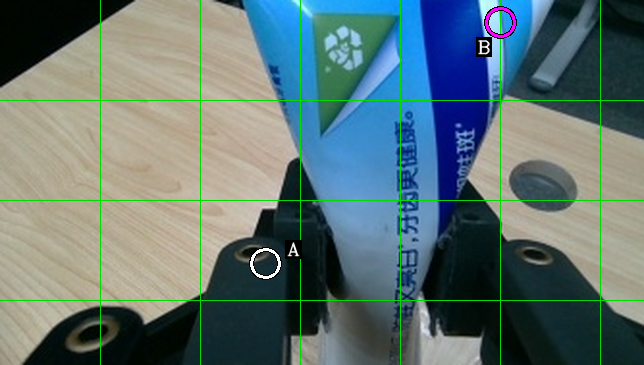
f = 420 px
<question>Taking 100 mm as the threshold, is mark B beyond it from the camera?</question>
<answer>No</answer>
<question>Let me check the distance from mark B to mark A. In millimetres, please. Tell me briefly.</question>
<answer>Close to 53 mm.</answer>
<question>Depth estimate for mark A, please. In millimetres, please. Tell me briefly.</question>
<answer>71 mm, roughly.</answer>
